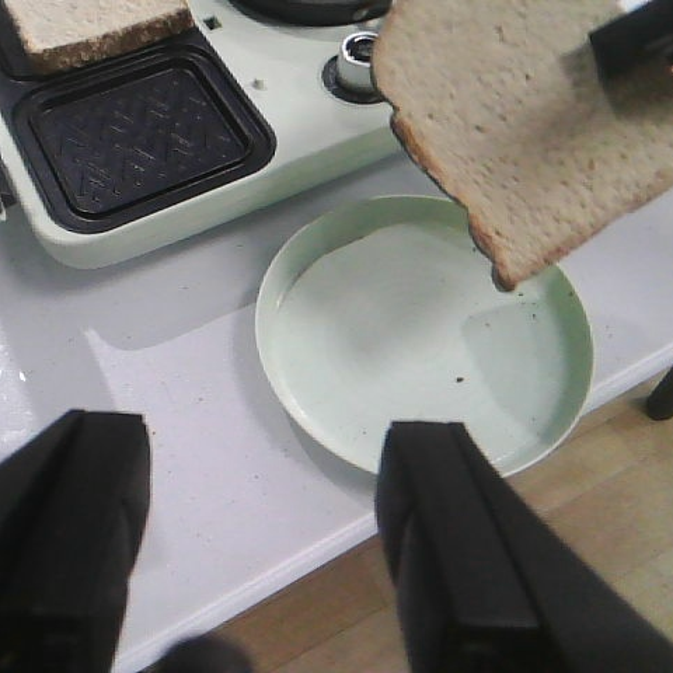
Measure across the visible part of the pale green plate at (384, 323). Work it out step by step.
Real size ~ 18.2 cm
Opposite edges: (256, 331), (590, 338)
Size in the image = sqrt((590 - 256)**2 + (338 - 331)**2) = 334 px
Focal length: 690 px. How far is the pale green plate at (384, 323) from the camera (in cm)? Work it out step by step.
Depth = focal length * real size / size in the image = 690 * 18.2 / 334 = 37.6 cm
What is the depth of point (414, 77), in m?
0.303
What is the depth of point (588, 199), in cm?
28.4
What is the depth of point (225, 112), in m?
0.419
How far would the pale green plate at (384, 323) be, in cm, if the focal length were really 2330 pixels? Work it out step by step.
Depth = focal length * real size / size in the image = 2330 * 18.2 / 334 = 127.0 cm
